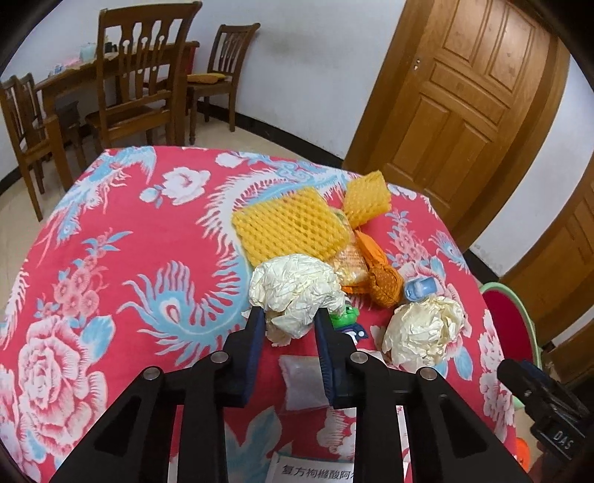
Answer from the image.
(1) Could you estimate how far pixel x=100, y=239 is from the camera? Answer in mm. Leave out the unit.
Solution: 162
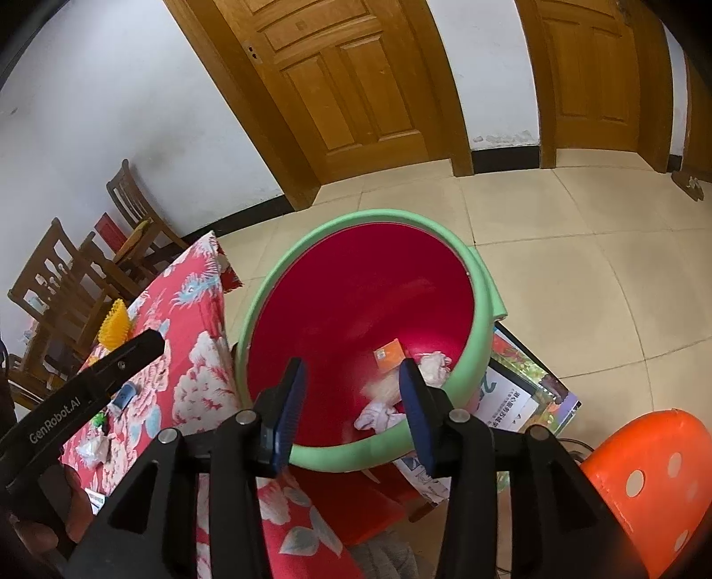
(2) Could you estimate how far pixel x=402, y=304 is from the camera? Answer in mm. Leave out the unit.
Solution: 376
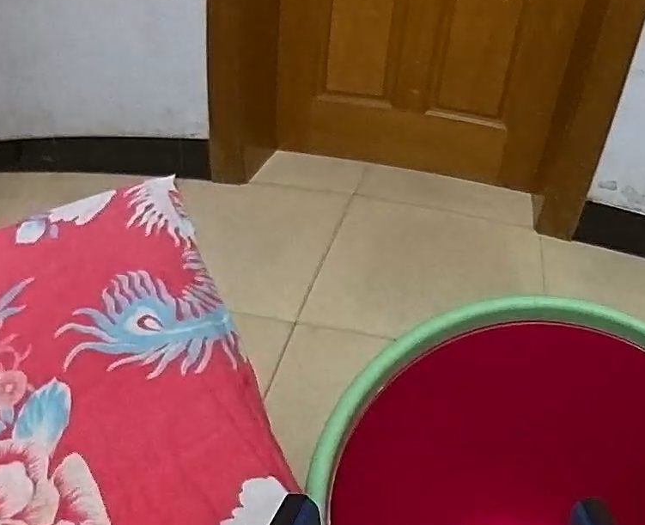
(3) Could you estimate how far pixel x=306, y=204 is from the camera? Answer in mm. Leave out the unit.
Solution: 1384
